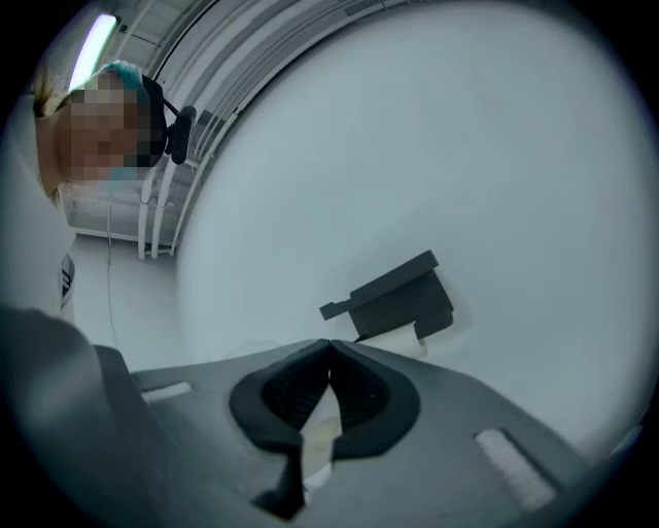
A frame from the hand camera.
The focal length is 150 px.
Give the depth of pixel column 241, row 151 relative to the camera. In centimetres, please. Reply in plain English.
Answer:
The distance from the camera to pixel column 241, row 151 is 75.0cm.
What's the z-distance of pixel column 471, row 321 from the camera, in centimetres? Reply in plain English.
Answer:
Pixel column 471, row 321 is at a depth of 20.4cm.
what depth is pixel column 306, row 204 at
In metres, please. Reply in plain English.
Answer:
Looking through the camera, pixel column 306, row 204 is about 0.412m away.
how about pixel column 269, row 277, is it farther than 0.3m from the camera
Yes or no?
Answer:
Yes.
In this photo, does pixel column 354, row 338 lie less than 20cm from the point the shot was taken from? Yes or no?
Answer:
No.
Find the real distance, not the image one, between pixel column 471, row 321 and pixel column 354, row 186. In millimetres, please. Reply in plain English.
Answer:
The distance of pixel column 471, row 321 from pixel column 354, row 186 is about 362mm.
